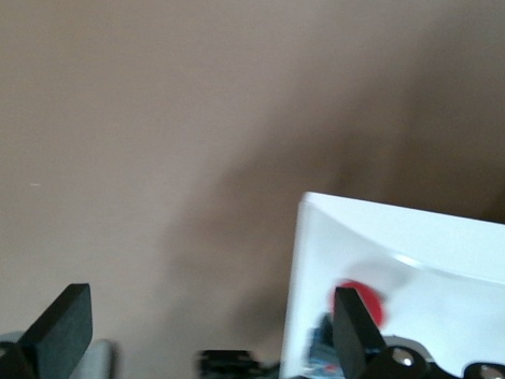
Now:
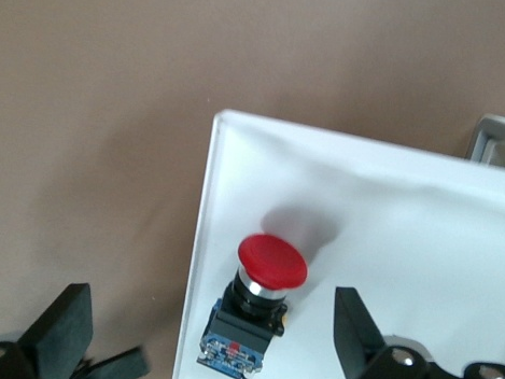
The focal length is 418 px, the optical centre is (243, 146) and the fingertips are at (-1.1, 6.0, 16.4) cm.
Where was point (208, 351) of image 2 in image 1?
[307, 368]
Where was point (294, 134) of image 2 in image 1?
[361, 219]
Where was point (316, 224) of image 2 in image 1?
[392, 274]
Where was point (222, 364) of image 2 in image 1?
[319, 378]
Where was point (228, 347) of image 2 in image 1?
[325, 367]
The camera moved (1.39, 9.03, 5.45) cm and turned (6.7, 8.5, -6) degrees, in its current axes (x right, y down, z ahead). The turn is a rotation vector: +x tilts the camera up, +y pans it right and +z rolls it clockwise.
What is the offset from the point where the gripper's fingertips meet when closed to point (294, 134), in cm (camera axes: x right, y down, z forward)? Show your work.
Same point in image 1: (361, 219)
Lens distortion: small
With the camera's turn undone = (361, 219) rotated by (-6.7, -8.5, 6) degrees = (288, 277)
Parallax in y = 277 - 134 = 143 px
Pixels from centre = 277 - 146 = 131 px
Depth = (focal length · move down - pixels from centre · move ahead) / parallax = (418 · 9.03 - 131 · 5.45) / 143 = (3774.54 - 713.95) / 143 = 3060.59 / 143 = 21.4 cm
Right of the camera = (x - centre x) · depth / focal length = (294 - 243) · 21.4 / 418 = 2.6 cm
Down from the camera = (y - centre y) · depth / focal length = (134 - 146) · 21.4 / 418 = -0.6 cm
From the fingertips = (right, down, depth) - fingertips = (2.6, -0.6, 21.4) - (-1.1, 6.0, 16.4) = (3.7, -6.6, 5.0) cm
Would the fingertips close on that exact spot? no
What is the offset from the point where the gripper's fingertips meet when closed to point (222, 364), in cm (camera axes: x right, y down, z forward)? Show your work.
Same point in image 1: (319, 378)
Lens distortion: small
With the camera's turn undone = (319, 378) rotated by (-6.7, -8.5, 6) degrees = (231, 447)
Parallax in y = 447 - 364 = 83 px
Pixels from centre = 447 - 146 = 301 px
Depth = (focal length · move down - pixels from centre · move ahead) / parallax = (418 · 9.03 - 301 · 5.45) / 83 = (3774.54 - 1640.45) / 83 = 2134.09 / 83 = 25.7 cm
Right of the camera ≈ -1.3 cm
Down from the camera ≈ 13.6 cm
From the fingertips = (right, down, depth) - fingertips = (-1.3, 13.6, 25.7) - (-1.1, 6.0, 16.4) = (-0.2, 7.6, 9.3) cm
Would the fingertips close on that exact spot? no
